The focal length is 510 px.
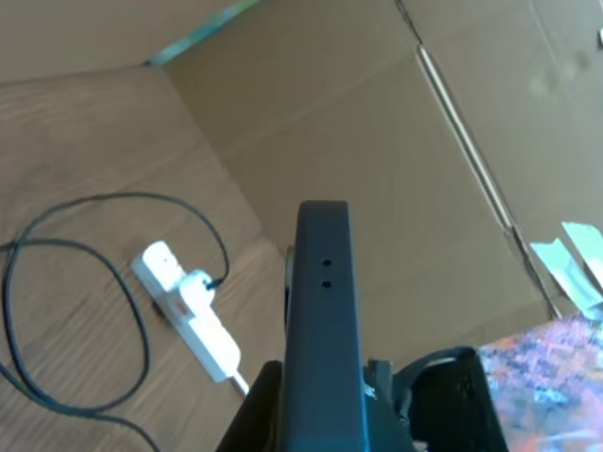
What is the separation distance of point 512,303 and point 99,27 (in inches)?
34.04

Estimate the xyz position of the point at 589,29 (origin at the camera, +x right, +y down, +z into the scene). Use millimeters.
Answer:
(488, -334, 826)

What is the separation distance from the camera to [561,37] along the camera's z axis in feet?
2.75

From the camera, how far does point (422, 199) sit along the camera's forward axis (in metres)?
0.98

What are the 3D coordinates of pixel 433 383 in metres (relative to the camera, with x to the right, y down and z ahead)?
(0.074, 0.088, 0.286)

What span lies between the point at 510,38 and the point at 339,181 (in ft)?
1.32

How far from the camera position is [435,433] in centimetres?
27.7

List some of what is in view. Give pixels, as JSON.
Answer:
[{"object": "phone", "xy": [325, 347]}]

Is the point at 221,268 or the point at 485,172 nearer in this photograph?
the point at 221,268

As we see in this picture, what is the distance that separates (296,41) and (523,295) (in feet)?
2.15

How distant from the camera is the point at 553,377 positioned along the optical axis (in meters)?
1.05

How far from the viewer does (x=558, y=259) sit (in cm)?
95.9

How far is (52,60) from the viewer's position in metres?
0.64

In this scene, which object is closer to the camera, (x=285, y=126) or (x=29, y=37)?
(x=29, y=37)

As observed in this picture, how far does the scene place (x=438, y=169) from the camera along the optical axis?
0.95 metres

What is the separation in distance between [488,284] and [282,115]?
52.3 cm

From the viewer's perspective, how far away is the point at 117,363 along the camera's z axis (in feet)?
1.92

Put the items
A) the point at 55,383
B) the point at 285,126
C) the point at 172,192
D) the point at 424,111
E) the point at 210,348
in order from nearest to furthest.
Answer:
the point at 55,383
the point at 210,348
the point at 172,192
the point at 424,111
the point at 285,126
